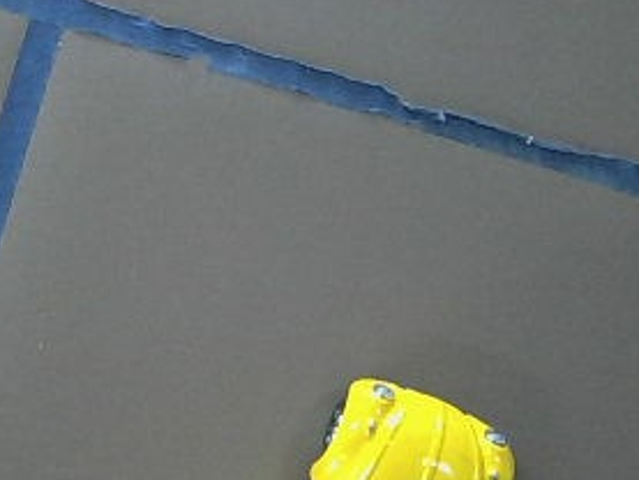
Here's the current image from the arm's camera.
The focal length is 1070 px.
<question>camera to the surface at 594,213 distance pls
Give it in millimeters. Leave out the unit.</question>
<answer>317</answer>
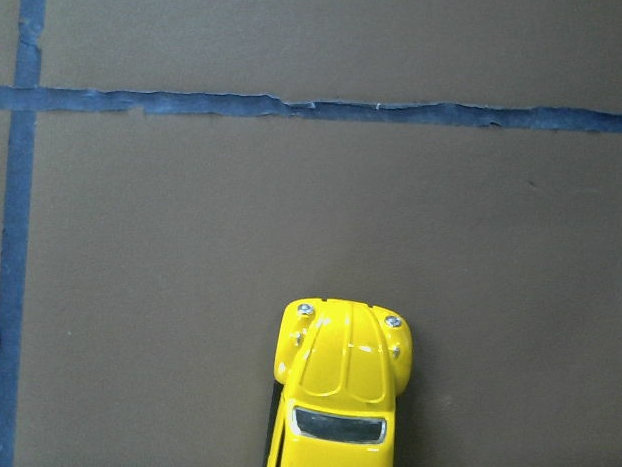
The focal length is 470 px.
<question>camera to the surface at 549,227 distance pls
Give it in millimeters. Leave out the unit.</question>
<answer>186</answer>
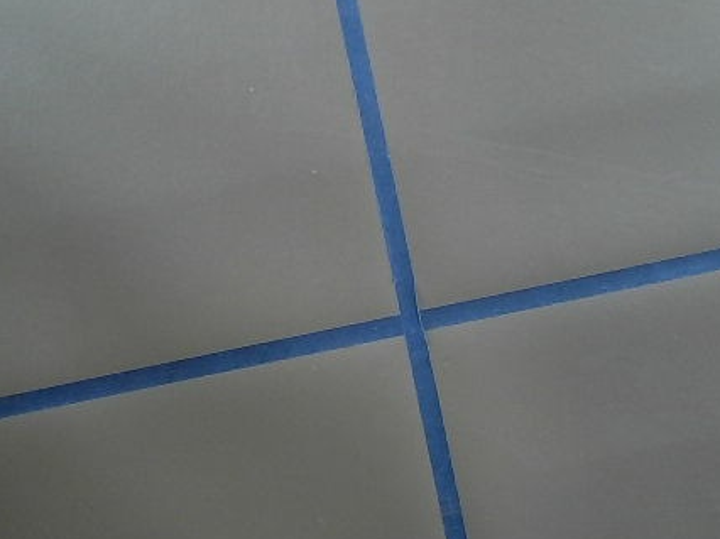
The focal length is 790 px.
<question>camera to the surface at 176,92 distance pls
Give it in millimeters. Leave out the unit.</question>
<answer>381</answer>
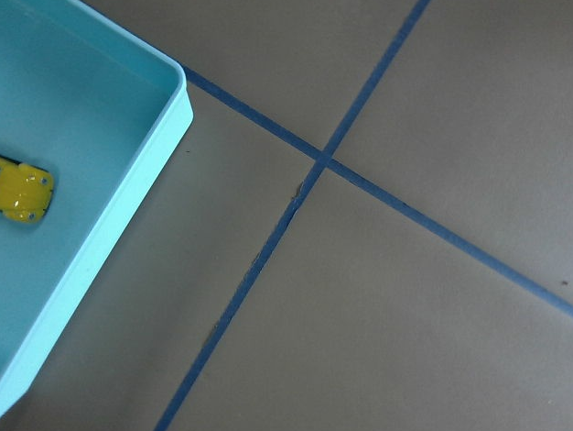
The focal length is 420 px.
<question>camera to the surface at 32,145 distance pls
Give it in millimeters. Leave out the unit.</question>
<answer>381</answer>
